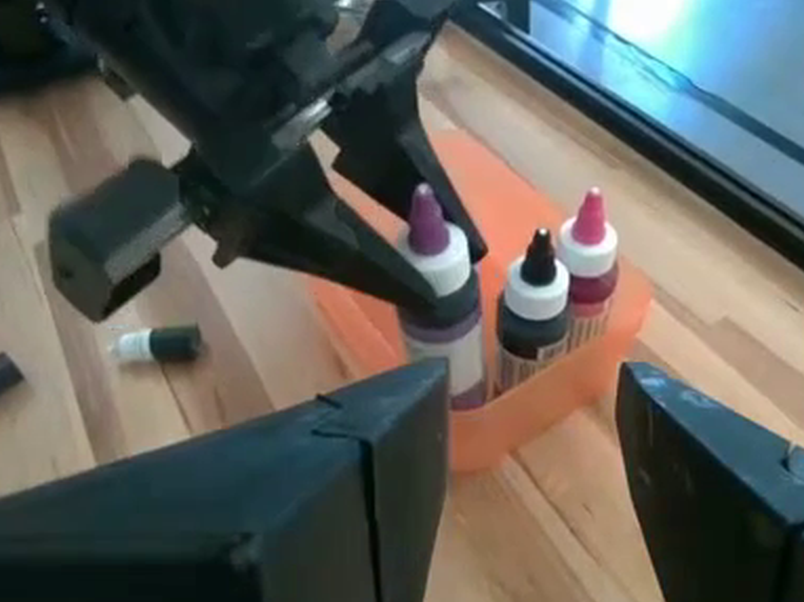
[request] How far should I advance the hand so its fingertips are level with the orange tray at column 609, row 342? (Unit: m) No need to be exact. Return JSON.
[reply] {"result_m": 0.20}
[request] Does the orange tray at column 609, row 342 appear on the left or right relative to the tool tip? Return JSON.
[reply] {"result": "right"}
